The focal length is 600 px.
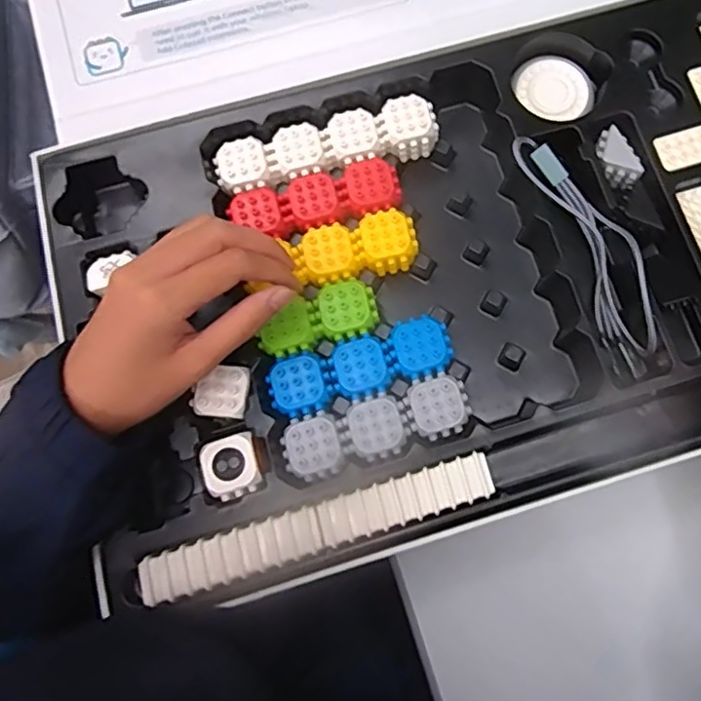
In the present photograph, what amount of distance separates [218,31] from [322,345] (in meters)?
0.257

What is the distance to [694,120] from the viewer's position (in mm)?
358

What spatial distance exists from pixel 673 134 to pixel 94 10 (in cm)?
42.3

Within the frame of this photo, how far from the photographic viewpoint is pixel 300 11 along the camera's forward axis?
44.9cm

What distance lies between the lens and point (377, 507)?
34.4cm

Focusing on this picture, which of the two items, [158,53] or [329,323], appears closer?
[329,323]

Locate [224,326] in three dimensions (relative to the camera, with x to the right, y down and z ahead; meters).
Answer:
(-0.063, -0.014, 0.325)

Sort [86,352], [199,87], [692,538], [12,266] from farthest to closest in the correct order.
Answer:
[12,266]
[199,87]
[692,538]
[86,352]

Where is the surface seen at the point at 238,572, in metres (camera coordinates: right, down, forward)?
(-0.058, 0.119, 0.349)

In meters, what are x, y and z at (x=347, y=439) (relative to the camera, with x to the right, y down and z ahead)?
(0.000, 0.051, 0.362)

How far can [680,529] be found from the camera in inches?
14.30

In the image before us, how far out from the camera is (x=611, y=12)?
373 millimetres

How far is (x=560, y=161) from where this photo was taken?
0.366m

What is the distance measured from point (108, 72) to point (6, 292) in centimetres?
32.2

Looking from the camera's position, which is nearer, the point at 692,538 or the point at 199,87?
the point at 692,538

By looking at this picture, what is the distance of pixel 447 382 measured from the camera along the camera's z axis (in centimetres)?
35.7

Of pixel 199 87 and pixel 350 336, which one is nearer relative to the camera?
pixel 350 336

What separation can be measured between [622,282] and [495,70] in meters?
0.163

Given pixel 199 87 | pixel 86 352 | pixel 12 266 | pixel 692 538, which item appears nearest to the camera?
pixel 86 352

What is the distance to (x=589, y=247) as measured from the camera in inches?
14.64

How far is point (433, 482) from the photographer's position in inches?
13.56

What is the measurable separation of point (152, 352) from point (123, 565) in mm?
123

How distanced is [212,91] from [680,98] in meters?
0.331
